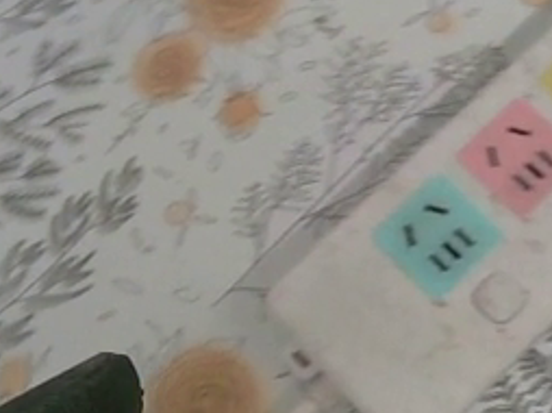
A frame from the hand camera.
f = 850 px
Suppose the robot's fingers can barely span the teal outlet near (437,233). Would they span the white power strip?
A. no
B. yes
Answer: A. no
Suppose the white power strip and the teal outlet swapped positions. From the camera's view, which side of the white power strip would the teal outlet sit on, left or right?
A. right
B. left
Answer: A. right
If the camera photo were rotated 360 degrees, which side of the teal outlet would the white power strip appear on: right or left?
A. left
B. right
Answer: B. right
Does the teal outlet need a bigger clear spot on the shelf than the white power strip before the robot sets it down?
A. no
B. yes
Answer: A. no
